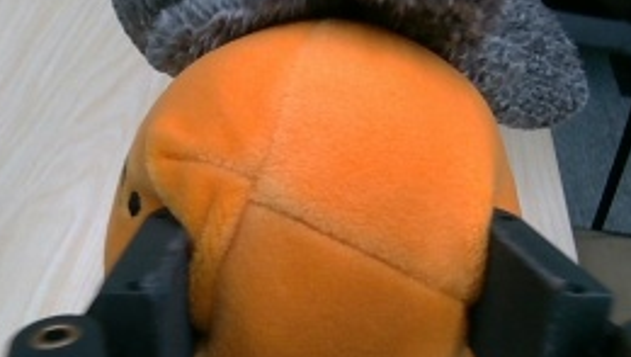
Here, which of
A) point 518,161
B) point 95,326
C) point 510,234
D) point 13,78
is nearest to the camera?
point 95,326

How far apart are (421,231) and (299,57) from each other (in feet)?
0.111

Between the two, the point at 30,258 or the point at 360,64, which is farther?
the point at 30,258

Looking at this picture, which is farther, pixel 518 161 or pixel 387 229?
pixel 518 161

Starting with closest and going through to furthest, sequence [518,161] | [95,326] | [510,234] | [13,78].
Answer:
[95,326] → [510,234] → [518,161] → [13,78]

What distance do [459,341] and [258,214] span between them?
4.0 cm

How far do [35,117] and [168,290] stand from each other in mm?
263

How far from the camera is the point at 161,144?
0.280ft

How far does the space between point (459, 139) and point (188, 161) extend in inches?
1.75

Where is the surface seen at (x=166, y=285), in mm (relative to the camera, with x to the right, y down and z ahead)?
(-20, 14, 69)

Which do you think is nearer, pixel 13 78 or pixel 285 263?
pixel 285 263

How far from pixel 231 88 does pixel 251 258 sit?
0.090 ft

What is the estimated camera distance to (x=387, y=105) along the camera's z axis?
86mm

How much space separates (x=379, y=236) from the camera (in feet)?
0.263

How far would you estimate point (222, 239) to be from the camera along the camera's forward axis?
0.260 feet

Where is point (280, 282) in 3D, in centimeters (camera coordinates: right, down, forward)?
(-0.5, 1.6, 7.8)

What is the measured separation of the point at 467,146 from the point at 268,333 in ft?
0.146

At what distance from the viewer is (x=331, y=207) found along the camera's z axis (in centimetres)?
7.9

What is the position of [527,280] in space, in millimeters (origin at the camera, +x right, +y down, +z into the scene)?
(30, 14, 75)

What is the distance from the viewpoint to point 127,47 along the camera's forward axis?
335mm

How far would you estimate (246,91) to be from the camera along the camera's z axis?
0.278 ft

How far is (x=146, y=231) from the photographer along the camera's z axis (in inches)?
3.20

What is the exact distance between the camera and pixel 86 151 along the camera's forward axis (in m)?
0.272
